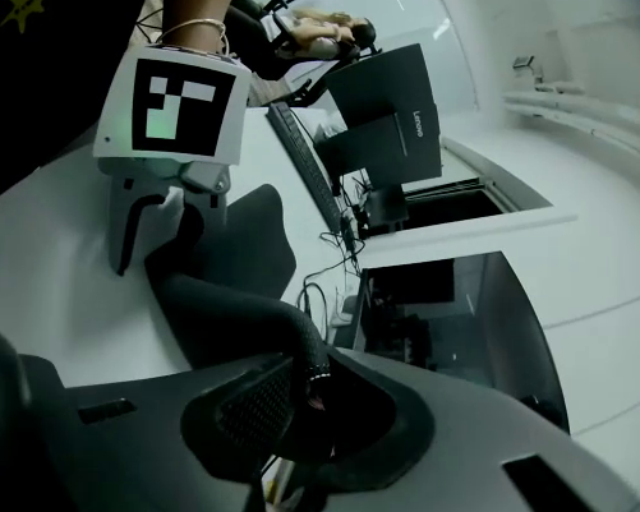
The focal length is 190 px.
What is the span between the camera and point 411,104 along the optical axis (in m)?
0.522

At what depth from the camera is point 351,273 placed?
0.730 m

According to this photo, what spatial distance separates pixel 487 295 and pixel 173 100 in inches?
19.75

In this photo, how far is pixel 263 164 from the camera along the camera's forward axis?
378mm

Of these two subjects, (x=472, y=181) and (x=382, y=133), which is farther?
(x=472, y=181)

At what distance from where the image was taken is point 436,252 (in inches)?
30.15

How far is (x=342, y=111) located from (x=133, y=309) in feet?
2.523

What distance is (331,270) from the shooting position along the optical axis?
0.592m

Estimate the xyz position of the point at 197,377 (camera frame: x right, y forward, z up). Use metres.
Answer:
(-0.048, 0.061, -0.048)

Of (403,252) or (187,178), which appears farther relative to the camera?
(403,252)

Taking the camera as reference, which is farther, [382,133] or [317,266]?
[382,133]

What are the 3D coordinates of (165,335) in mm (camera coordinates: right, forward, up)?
(-172, 172, -90)

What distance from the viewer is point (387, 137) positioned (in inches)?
23.37

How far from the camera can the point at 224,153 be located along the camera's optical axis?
0.348ft

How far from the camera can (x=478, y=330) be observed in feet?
0.905

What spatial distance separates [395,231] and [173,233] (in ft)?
3.036

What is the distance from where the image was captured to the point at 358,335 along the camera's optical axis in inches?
14.83

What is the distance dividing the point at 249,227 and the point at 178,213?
126 millimetres

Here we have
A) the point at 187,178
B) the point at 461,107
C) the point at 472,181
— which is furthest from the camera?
the point at 461,107

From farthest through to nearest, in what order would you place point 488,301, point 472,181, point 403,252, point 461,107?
1. point 461,107
2. point 472,181
3. point 403,252
4. point 488,301

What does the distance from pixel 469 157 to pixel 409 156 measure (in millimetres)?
1541

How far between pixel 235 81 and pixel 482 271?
1.675 feet

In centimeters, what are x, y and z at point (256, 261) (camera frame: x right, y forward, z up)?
(-10.9, 32.2, -0.9)
